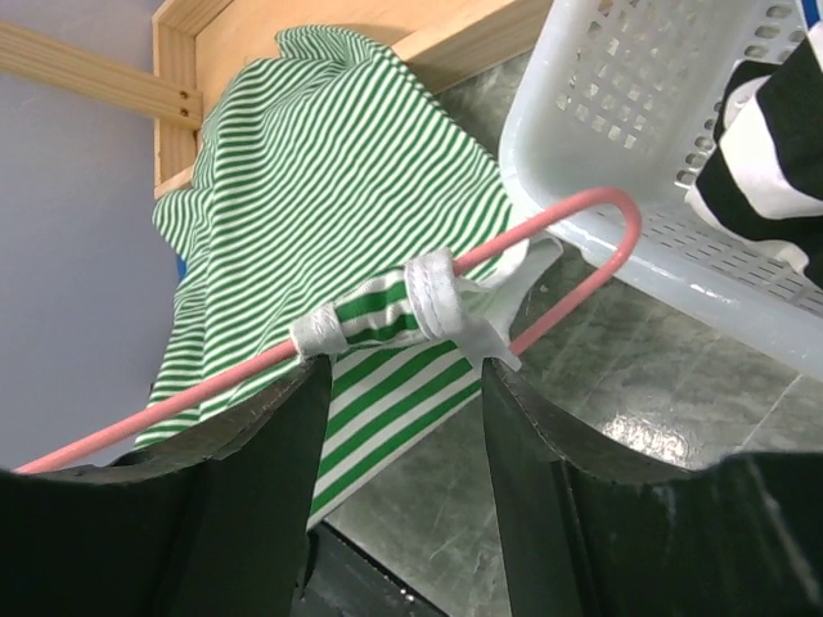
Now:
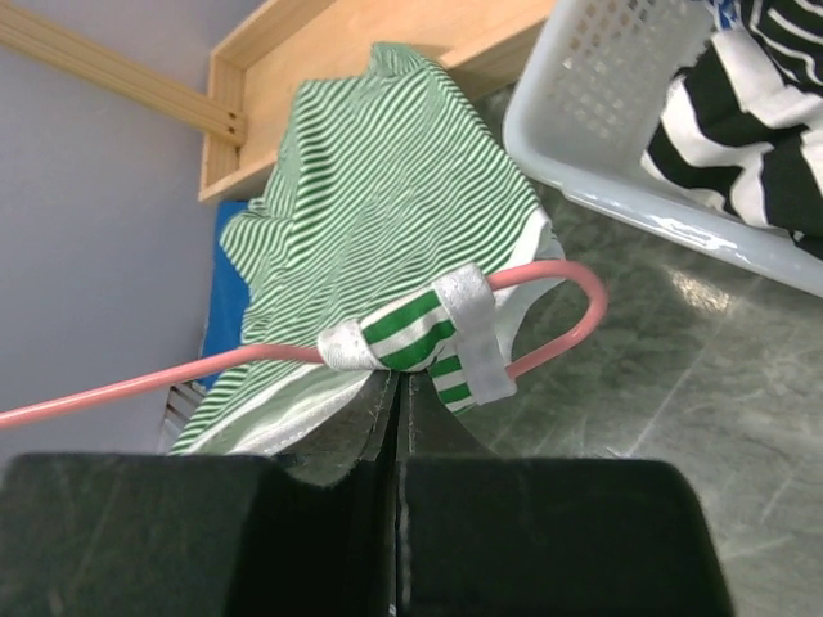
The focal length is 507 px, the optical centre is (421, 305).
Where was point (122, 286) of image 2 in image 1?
[81, 298]
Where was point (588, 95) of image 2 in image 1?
[610, 97]
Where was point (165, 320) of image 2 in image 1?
[135, 329]
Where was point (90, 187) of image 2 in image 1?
[26, 191]
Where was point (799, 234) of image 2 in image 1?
out of view
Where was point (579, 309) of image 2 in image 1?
[597, 357]
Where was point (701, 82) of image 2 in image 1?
[786, 100]
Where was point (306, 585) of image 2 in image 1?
on the gripper
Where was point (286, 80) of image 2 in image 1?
[240, 50]
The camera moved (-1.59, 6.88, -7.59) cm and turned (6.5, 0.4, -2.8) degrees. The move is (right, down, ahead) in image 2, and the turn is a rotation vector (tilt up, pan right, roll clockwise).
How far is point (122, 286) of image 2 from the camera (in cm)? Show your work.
Match in image 1: (81, 298)
Lens distortion: small
With the camera's turn undone = (81, 298) rotated by (-6.5, -0.4, 2.8) degrees = (74, 339)
Disparity in y = 339 - 286 = 53 px
Pixels from centre = 339 - 305 = 34 px
Depth = (focal length × move down - pixels from centre × move ahead) / disparity = (507 × 6.88 - 34 × (-7.59)) / 53 = (3488.16 - (-258.06)) / 53 = 3746.22 / 53 = 70.7 cm
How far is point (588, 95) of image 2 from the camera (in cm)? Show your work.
Match in image 1: (610, 97)
Lens distortion: small
With the camera's turn undone = (610, 97) rotated by (-6.5, -0.4, 2.8) degrees = (607, 171)
Disparity in y = 171 - 95 = 76 px
Pixels from centre = 171 - 305 = -134 px
Depth = (focal length × move down - pixels from centre × move ahead) / disparity = (507 × 6.88 - (-134) × (-7.59)) / 76 = (3488.16 - 1017.06) / 76 = 2471.1 / 76 = 32.5 cm
